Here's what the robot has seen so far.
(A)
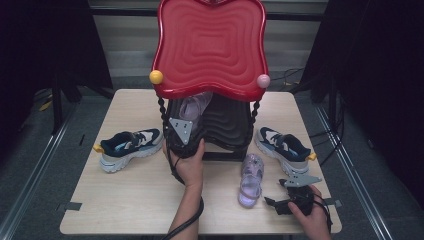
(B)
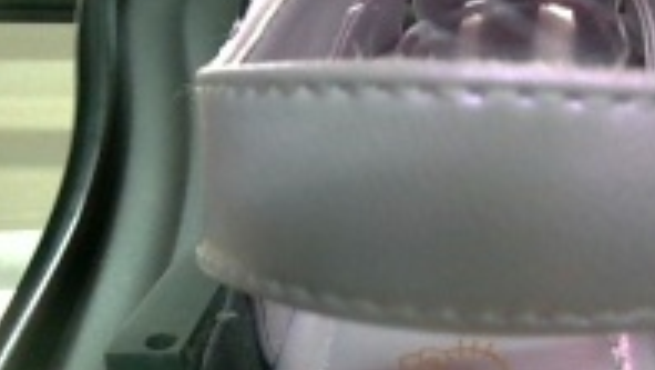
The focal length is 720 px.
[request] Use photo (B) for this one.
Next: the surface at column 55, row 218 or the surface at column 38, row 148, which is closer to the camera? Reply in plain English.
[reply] That's the surface at column 55, row 218.
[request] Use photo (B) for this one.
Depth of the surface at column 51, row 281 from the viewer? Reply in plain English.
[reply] Roughly 165 millimetres.
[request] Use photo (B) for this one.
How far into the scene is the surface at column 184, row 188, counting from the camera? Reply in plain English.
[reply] Its depth is about 194 millimetres.
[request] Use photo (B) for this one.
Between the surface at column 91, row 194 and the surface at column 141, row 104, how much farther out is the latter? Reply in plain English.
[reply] Roughly 28 millimetres.
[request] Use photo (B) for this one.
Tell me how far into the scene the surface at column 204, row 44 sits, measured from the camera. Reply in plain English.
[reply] The depth is 228 millimetres.
